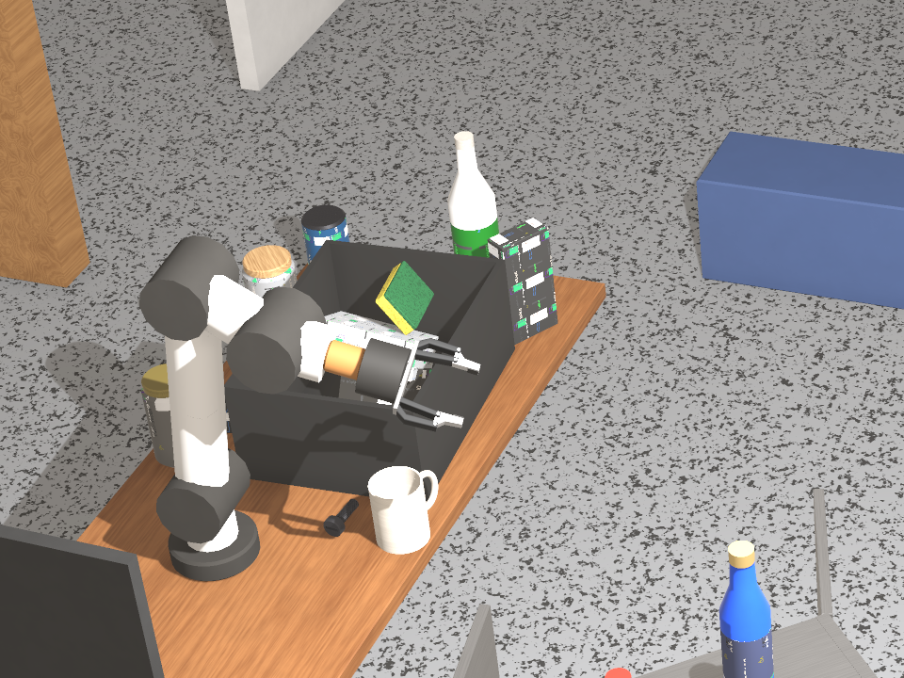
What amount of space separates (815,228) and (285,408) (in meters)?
1.68

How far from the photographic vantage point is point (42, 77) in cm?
542.2

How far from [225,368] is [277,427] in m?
0.35

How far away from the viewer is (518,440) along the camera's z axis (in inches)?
198.08

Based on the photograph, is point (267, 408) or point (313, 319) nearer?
point (313, 319)

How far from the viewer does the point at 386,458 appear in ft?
12.66

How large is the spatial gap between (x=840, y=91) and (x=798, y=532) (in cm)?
155.3

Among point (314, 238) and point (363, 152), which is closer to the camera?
point (314, 238)

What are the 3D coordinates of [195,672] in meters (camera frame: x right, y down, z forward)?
(-0.352, 0.457, 3.638)

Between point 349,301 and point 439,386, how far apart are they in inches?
15.97

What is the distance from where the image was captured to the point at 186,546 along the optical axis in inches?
150.01

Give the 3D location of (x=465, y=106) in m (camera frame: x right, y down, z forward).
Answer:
(0.031, -0.532, 6.087)

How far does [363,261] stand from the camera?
4177mm

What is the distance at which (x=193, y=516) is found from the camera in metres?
3.74

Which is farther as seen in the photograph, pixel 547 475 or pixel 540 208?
pixel 540 208

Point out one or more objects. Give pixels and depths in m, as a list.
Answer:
- box (527, 277): 4.146 m
- mug (401, 508): 3.753 m

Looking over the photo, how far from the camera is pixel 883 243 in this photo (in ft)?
16.96

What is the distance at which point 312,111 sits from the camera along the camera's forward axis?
20.161 feet
